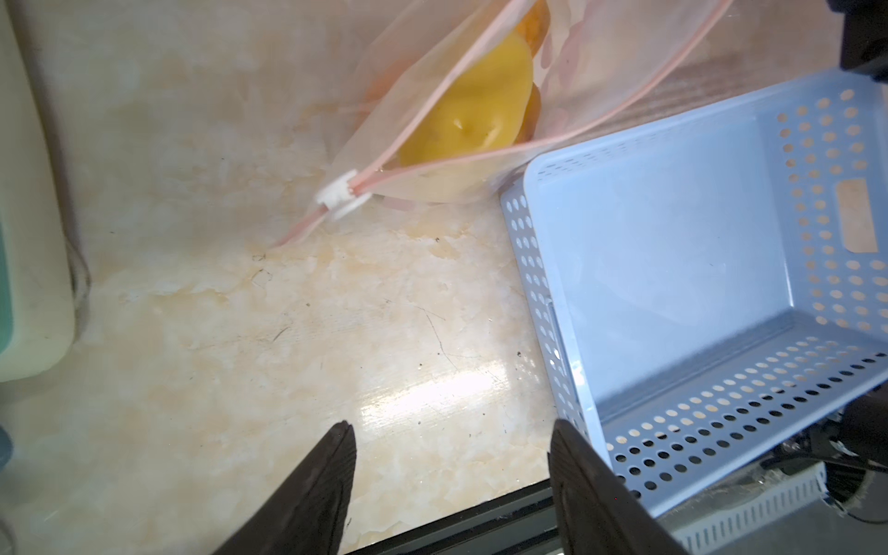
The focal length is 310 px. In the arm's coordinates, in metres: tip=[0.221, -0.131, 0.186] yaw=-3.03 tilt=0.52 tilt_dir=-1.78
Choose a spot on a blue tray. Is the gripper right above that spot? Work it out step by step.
Blue tray: at (704, 234)
Going straight down, the gripper lands at: (411, 333)
Offset right in the image: about 0.307 m
Offset up in the image: about 0.087 m
Image right, in the arm's axes = (cos(yaw), sin(yaw)) = (cos(-3.03), sin(-3.03)) = (-0.994, -0.111)
Image up, in the arm's axes = (-sin(yaw), cos(yaw)) = (0.111, -0.994)
Move = offset right * image right + offset up * image up = 0.307 * (-0.994, -0.111) + 0.087 * (0.111, -0.994) = (-0.296, -0.121) m
New position = tip + move = (0.221, -0.131) + (-0.296, -0.121) = (-0.075, -0.252) m
Distance to move = sqrt((-0.296)^2 + (-0.121)^2) = 0.320 m
Lined up (within 0.02 m)? 0.320 >= 0.02, so no
